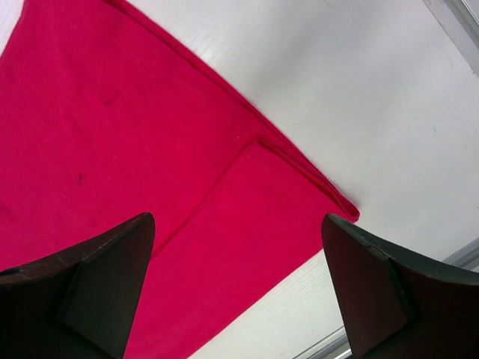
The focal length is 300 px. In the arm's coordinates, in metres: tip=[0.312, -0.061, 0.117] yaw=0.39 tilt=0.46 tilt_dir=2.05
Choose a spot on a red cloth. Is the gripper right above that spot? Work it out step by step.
Red cloth: at (120, 127)
Going straight down, the gripper lands at: (239, 148)
Offset right in the image: about -0.102 m
Offset up in the image: about 0.016 m
Image right, in the arm's axes = (cos(yaw), sin(yaw)) = (cos(0.39), sin(0.39)) = (0.925, 0.380)
Image up, in the arm's axes = (-sin(yaw), cos(yaw)) = (-0.380, 0.925)
Move = offset right * image right + offset up * image up = -0.102 * (0.925, 0.380) + 0.016 * (-0.380, 0.925) = (-0.100, -0.024) m
New position = tip + move = (0.312, -0.061) + (-0.100, -0.024) = (0.212, -0.085) m
Length of the move = sqrt((-0.100)^2 + (-0.024)^2) = 0.103 m
Lined up (within 0.02 m)? 0.103 >= 0.02, so no
